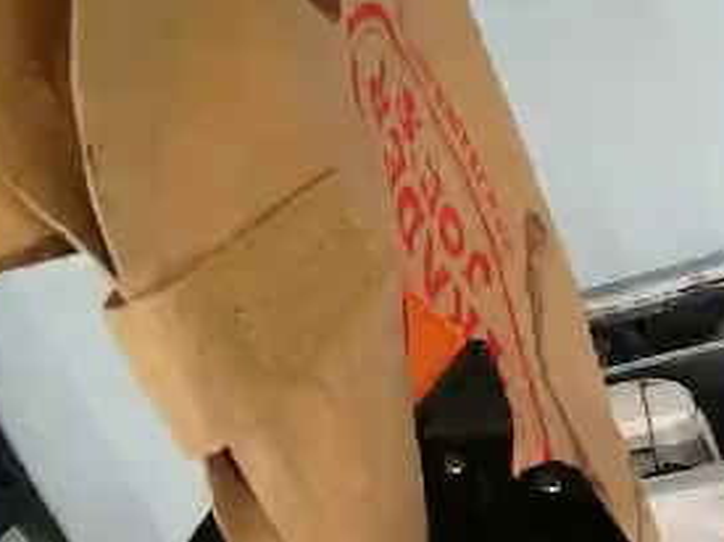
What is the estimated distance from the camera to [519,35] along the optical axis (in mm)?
1052

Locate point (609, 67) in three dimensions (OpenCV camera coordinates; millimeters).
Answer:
(431, -356, 1035)

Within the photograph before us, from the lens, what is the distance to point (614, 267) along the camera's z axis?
1162mm

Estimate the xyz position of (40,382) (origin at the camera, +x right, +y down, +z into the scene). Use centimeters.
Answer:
(-77.6, 26.4, 161.4)

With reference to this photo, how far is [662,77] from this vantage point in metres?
1.02

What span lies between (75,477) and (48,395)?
0.762ft

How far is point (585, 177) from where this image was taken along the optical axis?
1114mm

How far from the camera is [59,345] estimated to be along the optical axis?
1.56 m

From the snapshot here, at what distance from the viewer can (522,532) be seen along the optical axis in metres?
0.12

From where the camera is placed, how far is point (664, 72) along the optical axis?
1.02 m

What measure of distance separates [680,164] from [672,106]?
0.344ft

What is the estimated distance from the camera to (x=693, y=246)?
1.11m

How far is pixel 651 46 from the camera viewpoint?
3.304 ft

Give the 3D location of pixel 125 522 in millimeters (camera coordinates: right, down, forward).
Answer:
(-598, 632, 1709)

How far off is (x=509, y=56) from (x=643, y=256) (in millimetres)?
449
